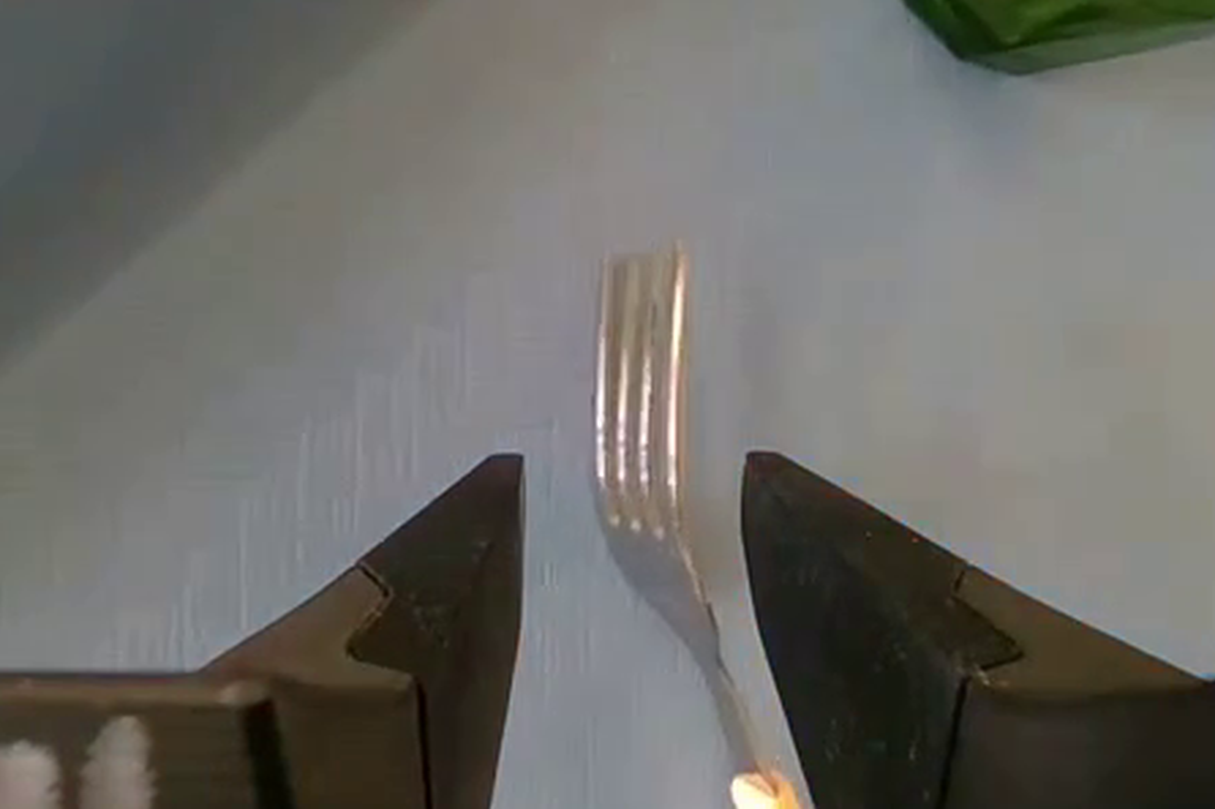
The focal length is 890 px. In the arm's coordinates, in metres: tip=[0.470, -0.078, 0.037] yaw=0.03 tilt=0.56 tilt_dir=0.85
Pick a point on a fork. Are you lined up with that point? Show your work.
Fork: pixel (641, 347)
Going straight down, the gripper lands at: (526, 467)
Error right in the picture ~ 0.021 m
Error up in the picture ~ 0.020 m
Picture right, in the arm's axes = (cos(yaw), sin(yaw)) = (cos(0.03), sin(0.03)) = (1.000, 0.030)
Picture up, in the arm's axes = (-sin(yaw), cos(yaw)) = (-0.030, 1.000)
Move = error right * picture right + error up * picture up = 0.021 * (1.000, 0.030) + 0.020 * (-0.030, 1.000) = (0.020, 0.021) m
New position = tip + move = (0.470, -0.078) + (0.020, 0.021) = (0.490, -0.057) m
Distance to move = sqrt(0.020**2 + 0.021**2) = 0.029 m
Lined up (within 0.02 m)? 0.029 >= 0.02, so no
